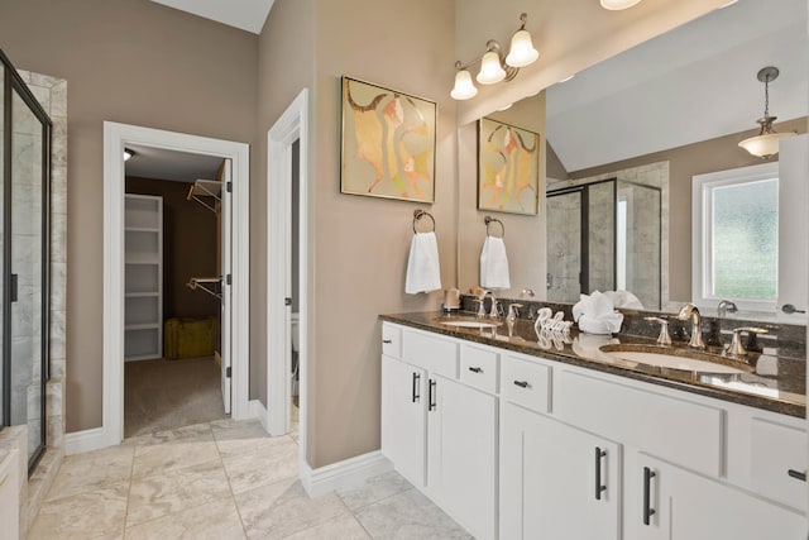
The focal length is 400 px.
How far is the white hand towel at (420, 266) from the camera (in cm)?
217.0
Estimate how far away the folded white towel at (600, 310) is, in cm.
161.1
